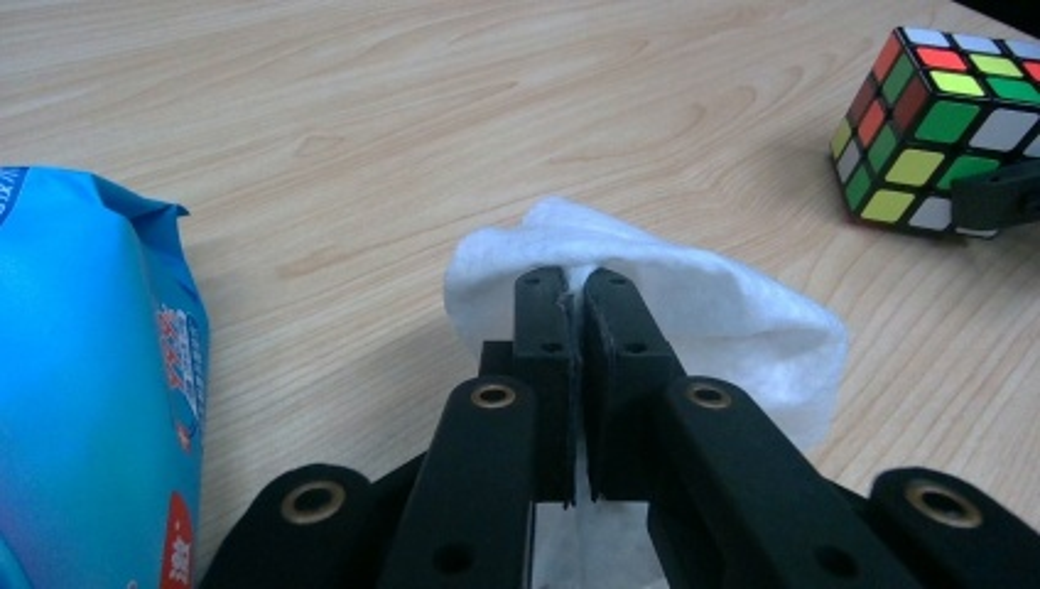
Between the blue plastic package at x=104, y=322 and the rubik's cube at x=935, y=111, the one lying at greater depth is the rubik's cube.
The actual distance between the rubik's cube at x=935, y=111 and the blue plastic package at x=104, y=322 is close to 10in.
